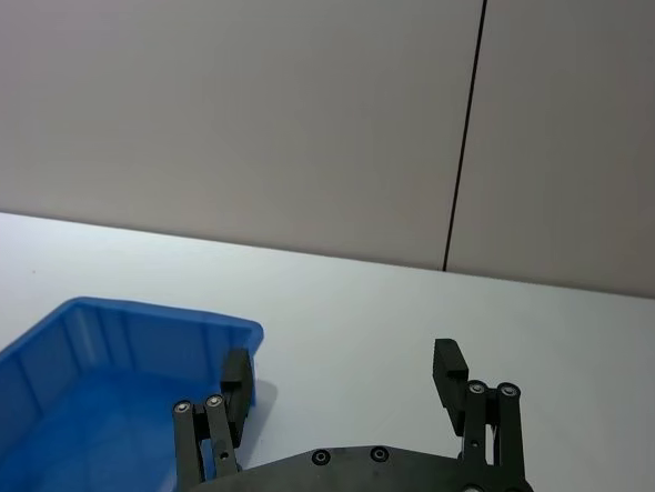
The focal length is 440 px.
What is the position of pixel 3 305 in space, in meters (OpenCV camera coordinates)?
(-0.359, 0.067, 0.483)

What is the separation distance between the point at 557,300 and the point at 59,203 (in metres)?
0.703

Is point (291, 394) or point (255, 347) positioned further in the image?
point (291, 394)

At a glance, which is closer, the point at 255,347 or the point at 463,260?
the point at 255,347

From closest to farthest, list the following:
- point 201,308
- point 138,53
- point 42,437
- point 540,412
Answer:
point 42,437, point 540,412, point 201,308, point 138,53

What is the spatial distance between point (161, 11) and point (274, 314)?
37.3cm

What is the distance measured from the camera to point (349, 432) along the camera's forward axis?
0.345 metres

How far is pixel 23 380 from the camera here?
12.86 inches

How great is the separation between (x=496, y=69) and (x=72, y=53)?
0.508 m

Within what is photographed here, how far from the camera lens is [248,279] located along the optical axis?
0.538 m

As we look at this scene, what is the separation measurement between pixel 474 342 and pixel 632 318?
0.631 feet

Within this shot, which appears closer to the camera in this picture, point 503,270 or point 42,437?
point 42,437

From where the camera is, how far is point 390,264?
0.581 m

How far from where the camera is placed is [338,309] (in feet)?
1.605

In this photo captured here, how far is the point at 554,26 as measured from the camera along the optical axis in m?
0.420

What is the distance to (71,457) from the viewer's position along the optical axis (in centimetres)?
31.8

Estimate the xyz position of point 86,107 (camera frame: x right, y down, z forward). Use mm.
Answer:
(-319, -184, 575)

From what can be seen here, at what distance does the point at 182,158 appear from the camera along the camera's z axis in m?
0.579

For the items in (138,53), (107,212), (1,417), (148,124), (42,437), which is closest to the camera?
(1,417)

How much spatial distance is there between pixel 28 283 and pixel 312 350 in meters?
0.358

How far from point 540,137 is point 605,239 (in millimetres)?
145

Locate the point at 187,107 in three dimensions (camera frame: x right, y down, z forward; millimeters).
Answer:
(-175, -173, 545)

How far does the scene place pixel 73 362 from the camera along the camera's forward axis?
377mm
